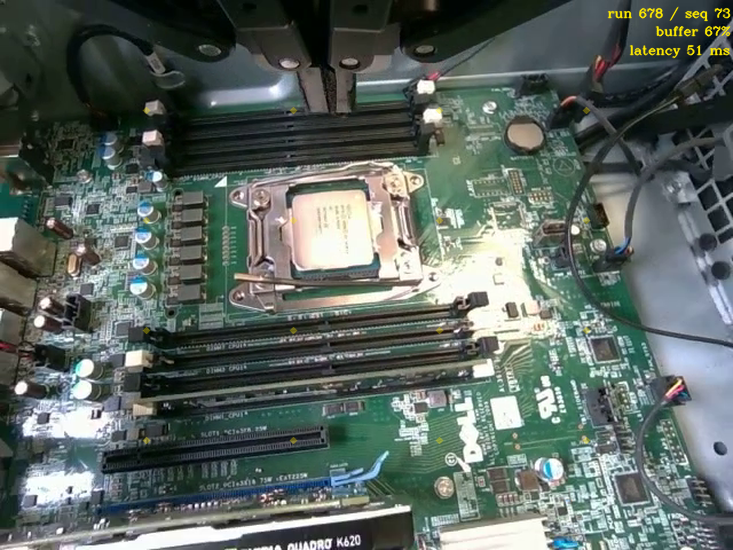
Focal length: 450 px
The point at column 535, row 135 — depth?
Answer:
The camera is 25.4cm from the point at column 535, row 135.
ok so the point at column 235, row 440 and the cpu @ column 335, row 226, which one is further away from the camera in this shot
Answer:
Probably the cpu @ column 335, row 226.
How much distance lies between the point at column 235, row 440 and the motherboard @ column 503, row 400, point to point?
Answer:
Roughly 11.7cm.
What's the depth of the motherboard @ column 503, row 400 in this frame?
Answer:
That's 20.2cm.
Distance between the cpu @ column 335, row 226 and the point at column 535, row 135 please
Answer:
Roughly 12.7cm in a straight line.
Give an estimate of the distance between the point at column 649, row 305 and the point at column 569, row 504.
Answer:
I'd say 11.7cm.
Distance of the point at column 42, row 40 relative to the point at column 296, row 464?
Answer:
About 23.1cm apart.
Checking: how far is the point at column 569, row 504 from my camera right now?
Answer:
Maybe 18.6cm.
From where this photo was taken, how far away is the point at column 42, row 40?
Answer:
21.4cm from the camera.
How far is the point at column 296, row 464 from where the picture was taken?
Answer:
The point at column 296, row 464 sits about 19.0cm away.
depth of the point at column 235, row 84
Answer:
The camera is 25.9cm from the point at column 235, row 84.
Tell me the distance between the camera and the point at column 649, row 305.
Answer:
23.9cm.
